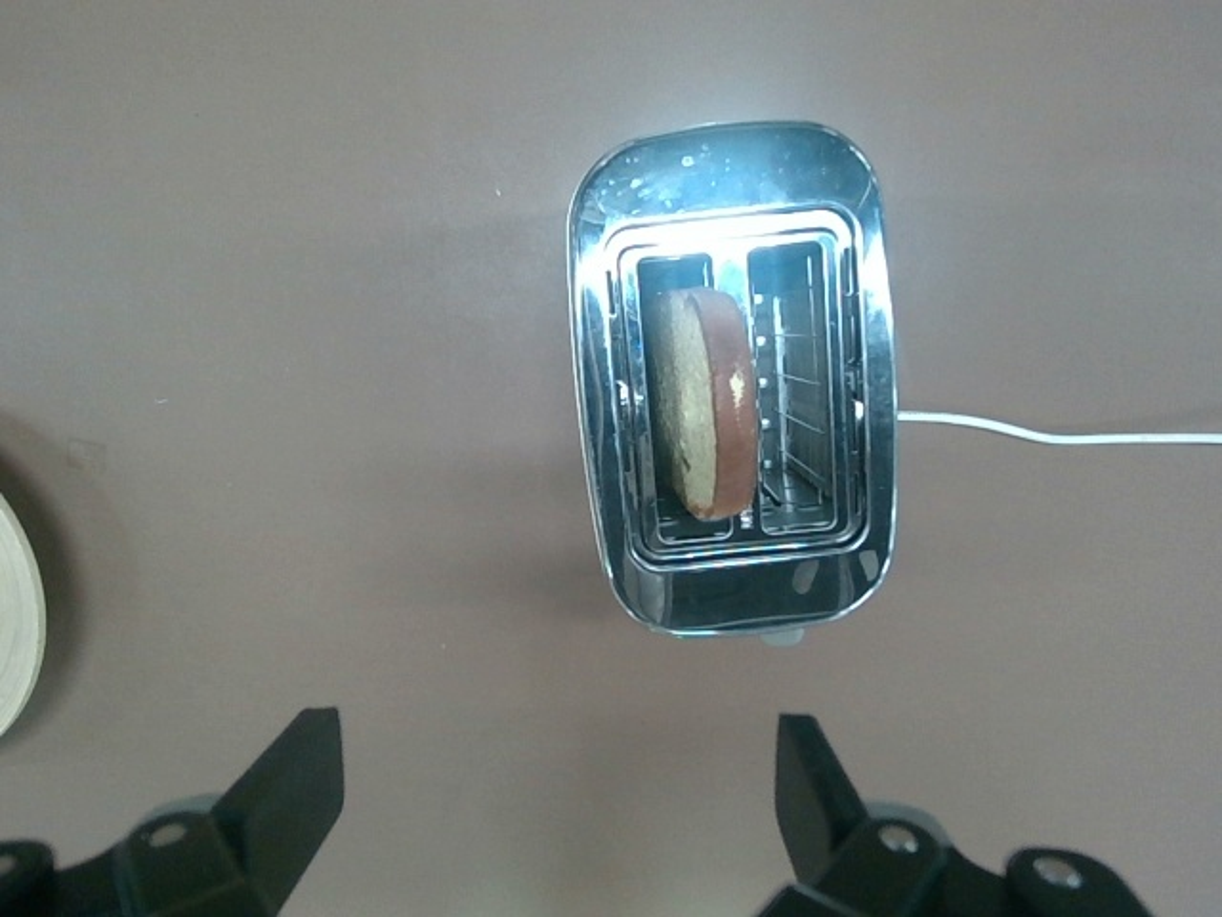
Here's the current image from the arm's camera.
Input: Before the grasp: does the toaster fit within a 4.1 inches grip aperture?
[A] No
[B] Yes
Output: A
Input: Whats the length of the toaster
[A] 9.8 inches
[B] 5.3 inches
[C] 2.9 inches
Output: A
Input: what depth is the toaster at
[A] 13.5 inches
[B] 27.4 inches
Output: A
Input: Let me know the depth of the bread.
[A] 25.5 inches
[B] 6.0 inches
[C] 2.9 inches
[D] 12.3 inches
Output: D
